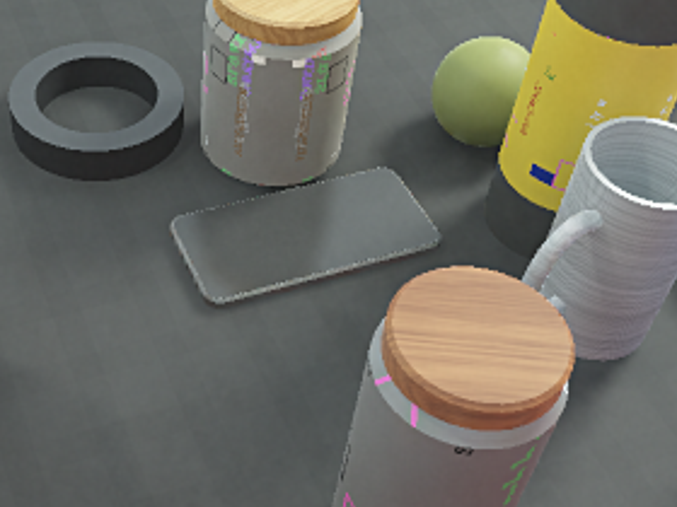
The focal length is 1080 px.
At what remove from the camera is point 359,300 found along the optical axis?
0.597m

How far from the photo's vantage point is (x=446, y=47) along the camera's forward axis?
772 mm

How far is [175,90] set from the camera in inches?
26.24

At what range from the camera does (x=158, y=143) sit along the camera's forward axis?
2.106 feet

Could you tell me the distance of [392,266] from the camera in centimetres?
61.8

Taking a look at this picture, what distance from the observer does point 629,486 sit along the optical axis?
53.7 centimetres

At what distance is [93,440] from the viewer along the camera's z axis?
20.14 inches
